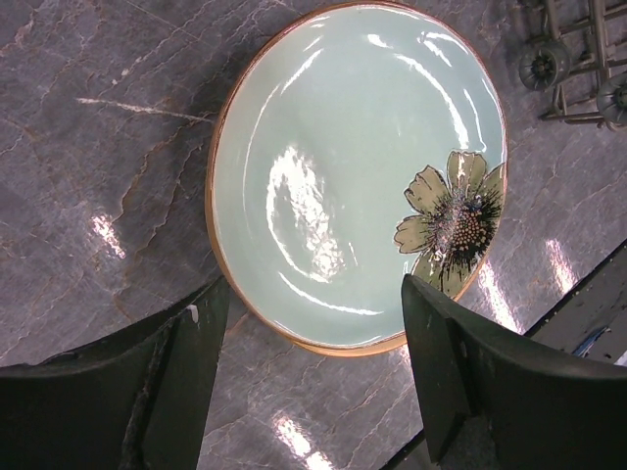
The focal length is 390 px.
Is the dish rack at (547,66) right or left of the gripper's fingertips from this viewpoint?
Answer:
Right.
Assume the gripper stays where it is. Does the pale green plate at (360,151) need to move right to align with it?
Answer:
No.
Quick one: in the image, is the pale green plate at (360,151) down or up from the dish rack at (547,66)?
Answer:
Down.
